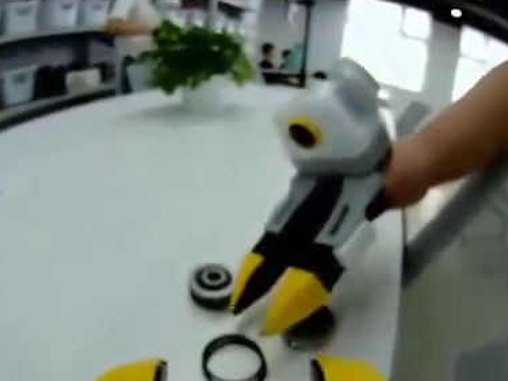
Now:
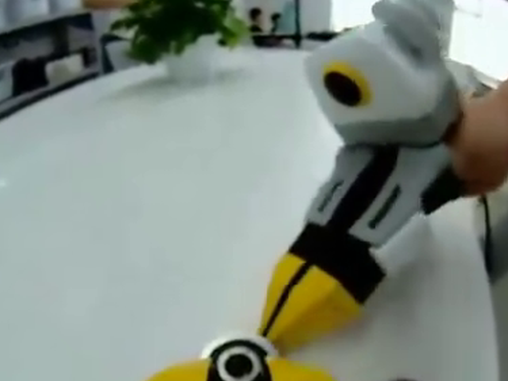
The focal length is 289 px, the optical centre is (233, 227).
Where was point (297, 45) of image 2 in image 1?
[301, 83]
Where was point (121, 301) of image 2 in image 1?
[147, 250]
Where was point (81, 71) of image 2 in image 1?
[99, 85]
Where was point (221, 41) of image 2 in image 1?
[231, 79]
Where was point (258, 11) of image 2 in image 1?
[270, 46]
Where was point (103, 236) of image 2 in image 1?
[134, 215]
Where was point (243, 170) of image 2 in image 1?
[233, 185]
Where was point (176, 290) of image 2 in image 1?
[182, 246]
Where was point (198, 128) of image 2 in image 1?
[204, 152]
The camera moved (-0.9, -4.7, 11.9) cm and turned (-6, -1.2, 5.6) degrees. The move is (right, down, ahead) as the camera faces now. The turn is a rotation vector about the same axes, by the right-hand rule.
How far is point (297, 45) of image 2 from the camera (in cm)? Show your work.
Match in image 1: (301, 83)
Lens distortion: too large to triangulate
Depth by eye ≈ 178.6 cm
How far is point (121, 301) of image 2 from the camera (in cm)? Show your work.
Match in image 1: (147, 250)
Lens distortion: too large to triangulate
Depth by eye ≈ 17.5 cm
